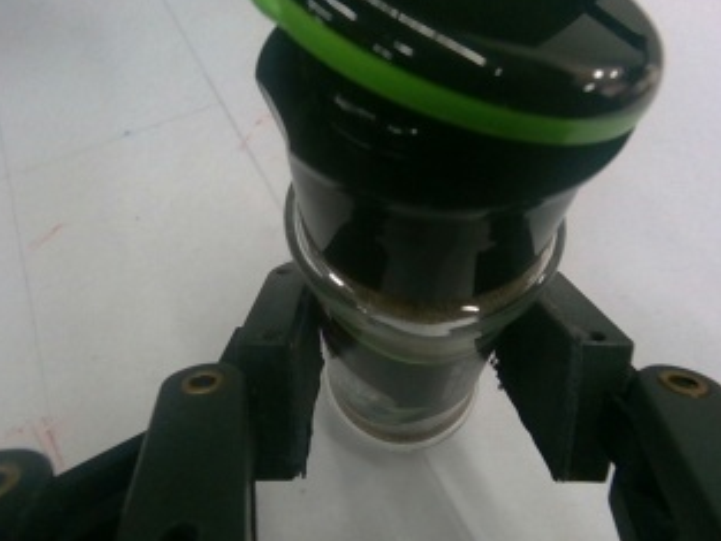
What's the depth of the point at column 533, row 461 in this frame? Use inches. Digits only. 5.4
the point at column 141, row 35 or the point at column 24, row 443 nearer to camera point at column 24, row 443
quick q: the point at column 56, row 288 under 4 inches from the cam? No.
